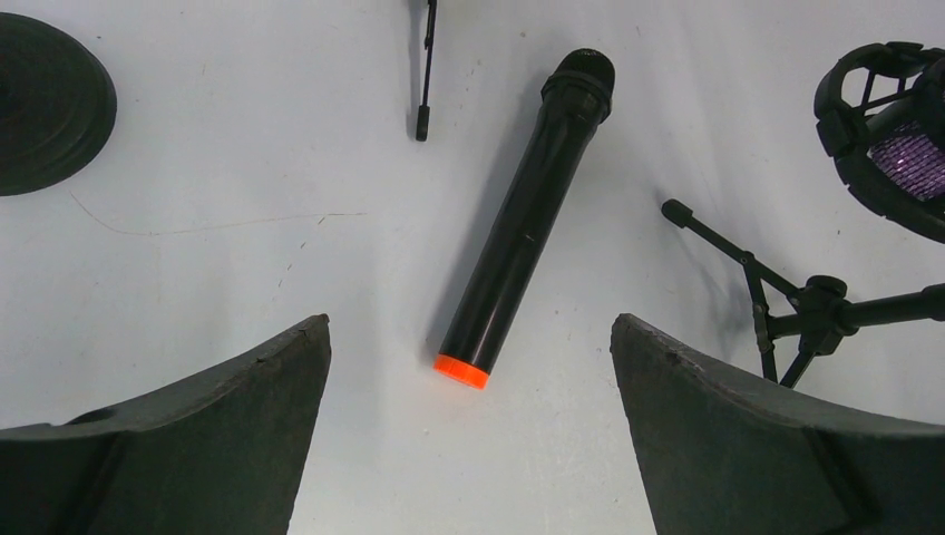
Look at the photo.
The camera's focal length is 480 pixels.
the black microphone seen at (578, 86) approach depth from fingertips: 21.6 centimetres
the black microphone seen at (578, 86) sideways correction: 7.1 centimetres to the right
the black tripod stand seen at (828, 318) distance to camera: 28.6 centimetres
the black tripod stand side-to-side offset from the jaws: 21.4 centimetres to the right
